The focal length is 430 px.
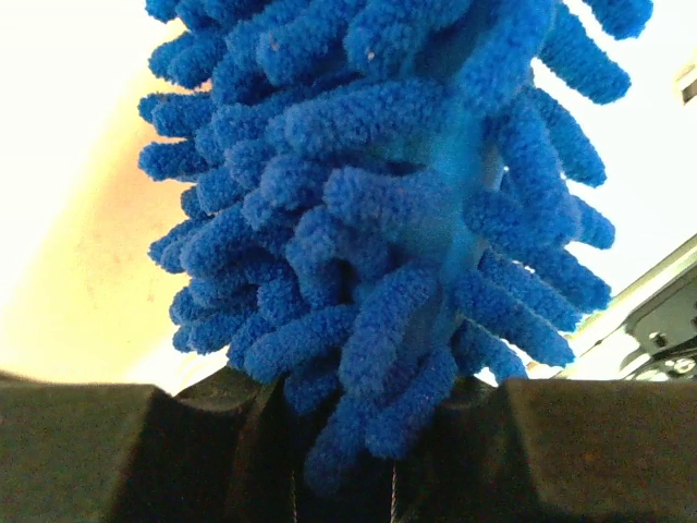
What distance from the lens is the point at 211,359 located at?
305 millimetres

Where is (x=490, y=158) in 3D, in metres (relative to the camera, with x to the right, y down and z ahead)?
(0.026, -0.019, 0.078)

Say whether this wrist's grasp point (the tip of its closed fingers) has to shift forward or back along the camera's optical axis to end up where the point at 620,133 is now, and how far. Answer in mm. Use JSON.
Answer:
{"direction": "forward", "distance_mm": 97}

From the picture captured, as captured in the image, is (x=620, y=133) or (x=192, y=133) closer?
(x=192, y=133)

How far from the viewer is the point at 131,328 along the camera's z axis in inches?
12.14

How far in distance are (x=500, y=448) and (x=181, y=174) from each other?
0.090m

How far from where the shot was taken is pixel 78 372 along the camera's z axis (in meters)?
0.320

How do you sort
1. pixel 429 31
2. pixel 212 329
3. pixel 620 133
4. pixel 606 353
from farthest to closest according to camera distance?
1. pixel 606 353
2. pixel 620 133
3. pixel 212 329
4. pixel 429 31

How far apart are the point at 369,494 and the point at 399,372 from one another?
29 millimetres

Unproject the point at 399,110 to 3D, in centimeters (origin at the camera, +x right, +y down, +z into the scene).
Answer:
(0.8, -2.4, 6.9)

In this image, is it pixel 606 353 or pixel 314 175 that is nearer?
pixel 314 175

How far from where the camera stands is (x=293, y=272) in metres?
0.089

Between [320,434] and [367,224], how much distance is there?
4.4 centimetres

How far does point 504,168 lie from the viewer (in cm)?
8.1

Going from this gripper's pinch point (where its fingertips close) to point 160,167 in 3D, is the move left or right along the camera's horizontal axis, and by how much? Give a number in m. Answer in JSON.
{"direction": "left", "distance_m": 0.043}

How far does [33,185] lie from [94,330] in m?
0.111

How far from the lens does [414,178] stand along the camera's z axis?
0.073 metres

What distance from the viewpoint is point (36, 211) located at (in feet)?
0.991

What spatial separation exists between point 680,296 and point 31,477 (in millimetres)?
313

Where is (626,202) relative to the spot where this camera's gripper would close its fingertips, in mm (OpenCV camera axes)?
(167, -53, 103)

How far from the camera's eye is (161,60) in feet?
0.331

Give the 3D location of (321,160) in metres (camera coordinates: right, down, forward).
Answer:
(-0.005, -0.017, 0.074)

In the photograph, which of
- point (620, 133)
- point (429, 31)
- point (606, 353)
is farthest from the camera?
point (606, 353)

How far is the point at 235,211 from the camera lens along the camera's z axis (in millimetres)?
85

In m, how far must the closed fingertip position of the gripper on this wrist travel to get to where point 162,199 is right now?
0.196

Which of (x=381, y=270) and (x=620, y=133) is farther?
(x=620, y=133)

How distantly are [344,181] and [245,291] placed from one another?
4.0 cm
